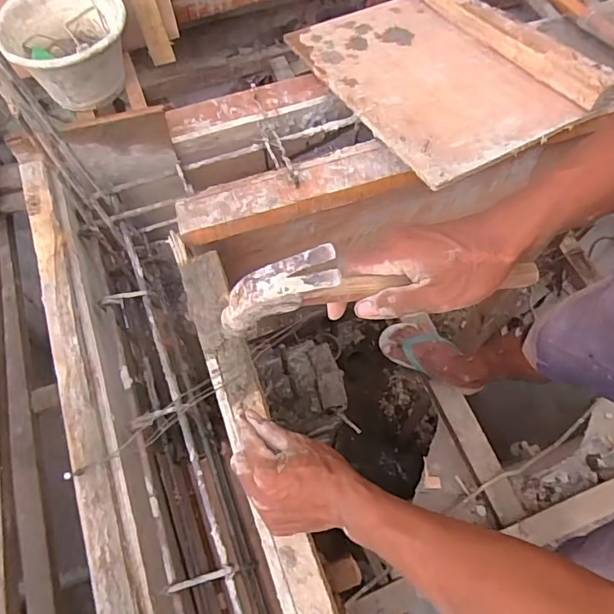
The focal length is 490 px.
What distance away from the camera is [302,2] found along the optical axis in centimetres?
157.5

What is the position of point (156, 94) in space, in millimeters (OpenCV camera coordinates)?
(-495, -699, 1589)

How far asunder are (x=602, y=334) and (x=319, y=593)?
1.640 ft

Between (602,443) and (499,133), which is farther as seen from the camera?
(602,443)

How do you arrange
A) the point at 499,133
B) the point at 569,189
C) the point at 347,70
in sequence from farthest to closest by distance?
the point at 347,70 → the point at 499,133 → the point at 569,189

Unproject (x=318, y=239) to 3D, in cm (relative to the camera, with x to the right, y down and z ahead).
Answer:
(1.9, -11.5, 83.9)

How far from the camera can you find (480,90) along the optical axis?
705 mm

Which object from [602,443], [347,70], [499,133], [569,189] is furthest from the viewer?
[602,443]

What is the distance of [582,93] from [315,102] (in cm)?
36.7

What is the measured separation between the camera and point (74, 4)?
3.423 ft

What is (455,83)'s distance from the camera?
717 mm

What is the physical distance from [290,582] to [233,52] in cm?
161.0

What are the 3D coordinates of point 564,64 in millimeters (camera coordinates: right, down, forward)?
(346, -327, 663)

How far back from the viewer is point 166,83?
5.196ft

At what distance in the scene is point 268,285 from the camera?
0.328 m

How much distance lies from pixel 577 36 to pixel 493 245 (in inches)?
25.85

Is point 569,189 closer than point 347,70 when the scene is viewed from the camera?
Yes

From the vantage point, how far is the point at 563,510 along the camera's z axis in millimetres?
1051

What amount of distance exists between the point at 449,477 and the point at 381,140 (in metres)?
0.839

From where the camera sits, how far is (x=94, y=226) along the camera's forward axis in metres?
0.662

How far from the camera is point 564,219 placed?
36.1 cm

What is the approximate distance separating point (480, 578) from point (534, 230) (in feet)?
0.787

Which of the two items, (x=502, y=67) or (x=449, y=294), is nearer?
(x=449, y=294)
